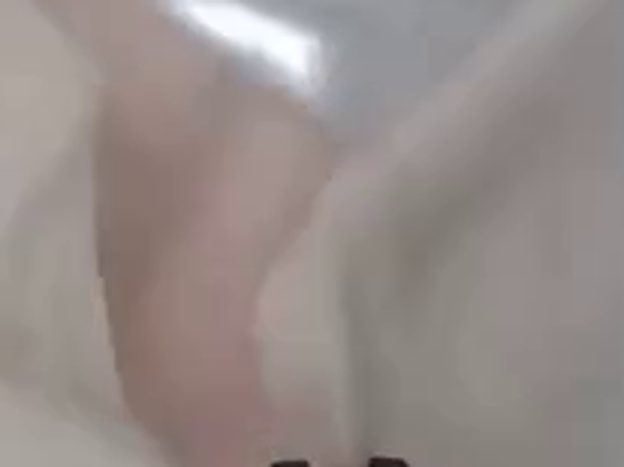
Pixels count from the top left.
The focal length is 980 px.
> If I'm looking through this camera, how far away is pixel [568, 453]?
188 mm
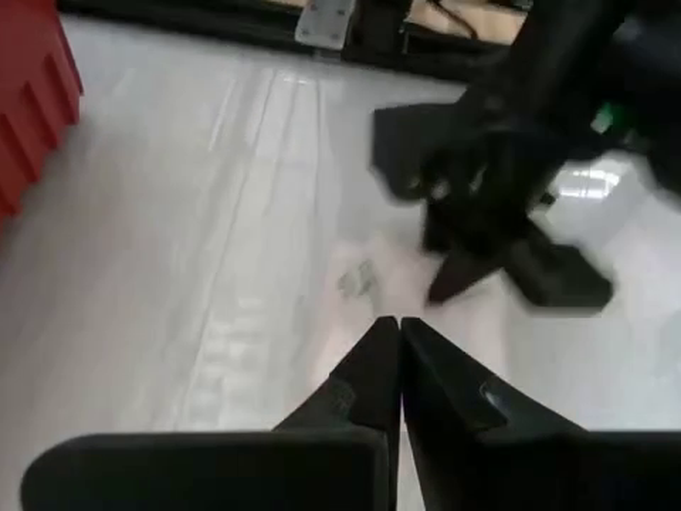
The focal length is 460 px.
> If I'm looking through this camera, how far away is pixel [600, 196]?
424 mm
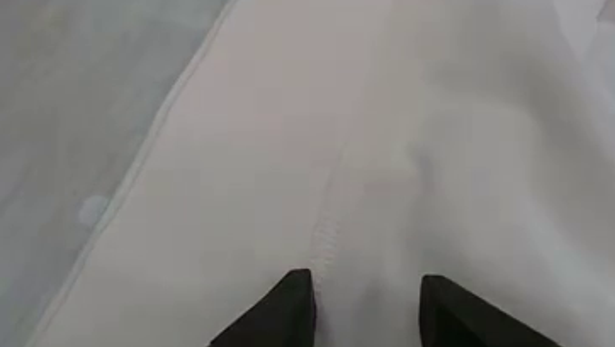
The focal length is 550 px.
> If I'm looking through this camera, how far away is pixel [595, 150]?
125 mm
